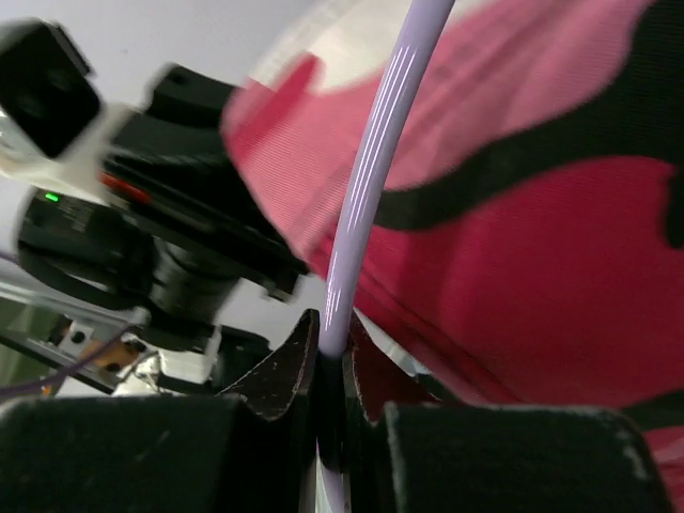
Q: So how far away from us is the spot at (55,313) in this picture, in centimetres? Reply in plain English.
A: The camera depth at the spot at (55,313) is 74.0 cm.
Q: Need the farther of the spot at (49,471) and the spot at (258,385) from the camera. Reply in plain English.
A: Of the spot at (49,471) and the spot at (258,385), the camera is farther from the spot at (258,385).
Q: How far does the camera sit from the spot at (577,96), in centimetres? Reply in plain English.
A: The distance from the camera to the spot at (577,96) is 9.2 cm.
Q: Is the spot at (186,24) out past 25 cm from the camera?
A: yes
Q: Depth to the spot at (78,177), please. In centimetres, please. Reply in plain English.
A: Relative to the camera, the spot at (78,177) sits at a depth of 17.2 cm.
